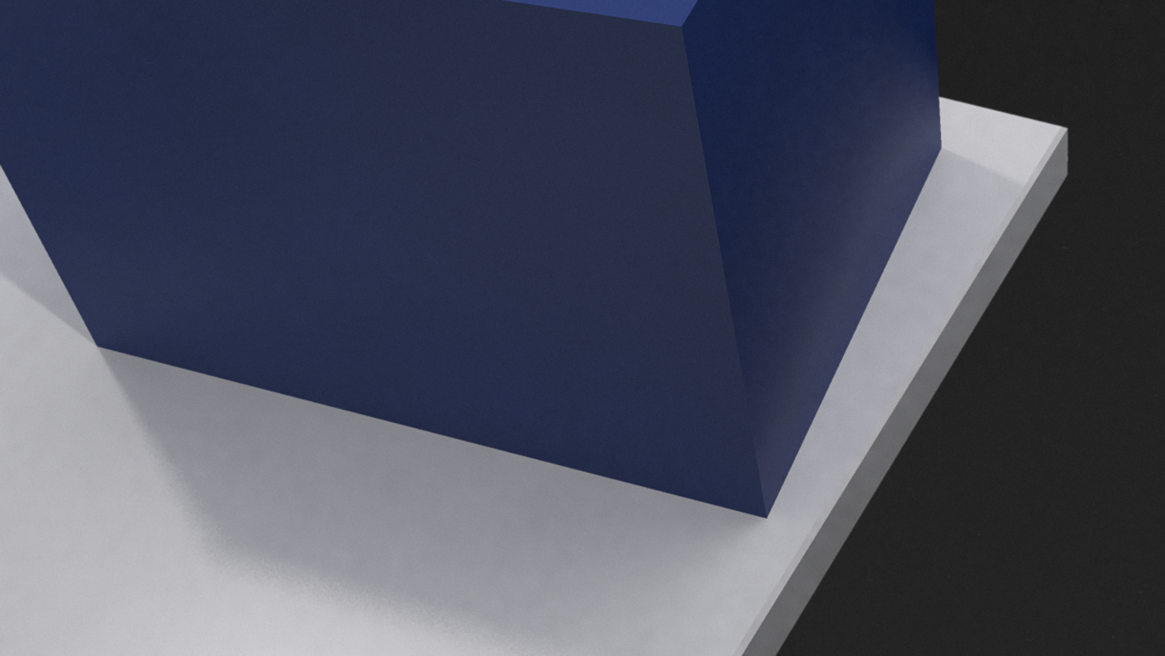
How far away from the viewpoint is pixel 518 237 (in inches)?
24.17

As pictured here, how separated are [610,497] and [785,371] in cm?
8.3

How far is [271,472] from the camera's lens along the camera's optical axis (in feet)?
2.39

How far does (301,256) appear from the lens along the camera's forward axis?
677mm

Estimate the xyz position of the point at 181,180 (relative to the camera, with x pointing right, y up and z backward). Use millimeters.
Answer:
(-142, 52, -674)

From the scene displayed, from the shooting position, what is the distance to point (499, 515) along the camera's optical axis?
694mm

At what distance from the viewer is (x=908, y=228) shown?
757 mm

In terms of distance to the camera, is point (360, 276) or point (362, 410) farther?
point (362, 410)

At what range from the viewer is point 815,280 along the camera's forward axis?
0.67 m

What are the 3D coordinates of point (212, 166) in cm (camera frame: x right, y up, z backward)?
(-12.8, 5.6, -65.9)

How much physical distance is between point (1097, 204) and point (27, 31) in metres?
1.53

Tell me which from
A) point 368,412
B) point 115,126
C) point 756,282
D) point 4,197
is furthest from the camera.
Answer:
point 4,197

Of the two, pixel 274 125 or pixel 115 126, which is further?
pixel 115 126

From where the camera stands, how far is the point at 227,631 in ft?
2.23

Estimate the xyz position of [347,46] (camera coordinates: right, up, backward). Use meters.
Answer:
(-0.072, 0.086, -0.581)

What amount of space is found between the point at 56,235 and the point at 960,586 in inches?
44.57

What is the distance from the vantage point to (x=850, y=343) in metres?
0.72

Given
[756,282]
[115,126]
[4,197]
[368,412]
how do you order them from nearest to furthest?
[756,282] → [115,126] → [368,412] → [4,197]

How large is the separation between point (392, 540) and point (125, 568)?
0.10 m

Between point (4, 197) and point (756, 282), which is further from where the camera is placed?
point (4, 197)

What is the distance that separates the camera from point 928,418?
183.4 cm

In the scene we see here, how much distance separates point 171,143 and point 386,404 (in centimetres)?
13.3

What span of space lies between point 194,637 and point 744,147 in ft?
0.89
